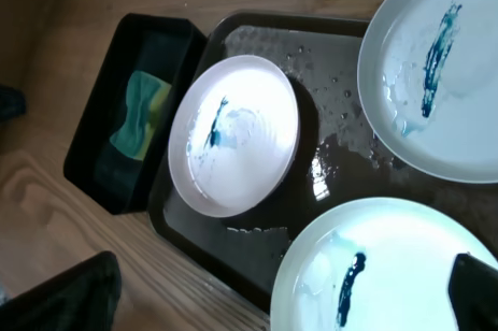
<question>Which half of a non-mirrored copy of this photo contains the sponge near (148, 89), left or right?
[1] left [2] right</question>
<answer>[1]</answer>
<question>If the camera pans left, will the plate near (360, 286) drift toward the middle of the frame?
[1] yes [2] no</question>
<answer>[2]</answer>
